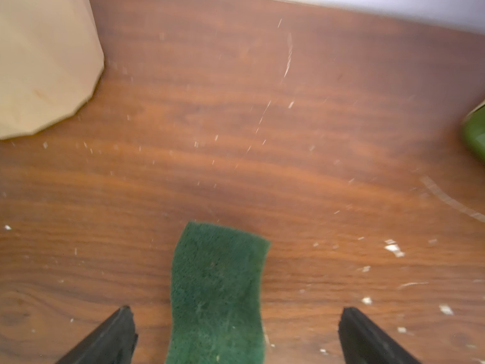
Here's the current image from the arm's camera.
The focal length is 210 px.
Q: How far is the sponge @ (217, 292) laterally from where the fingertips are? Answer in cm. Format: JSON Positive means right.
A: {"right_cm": -1.2}
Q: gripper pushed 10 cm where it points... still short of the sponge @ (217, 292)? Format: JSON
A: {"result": false}
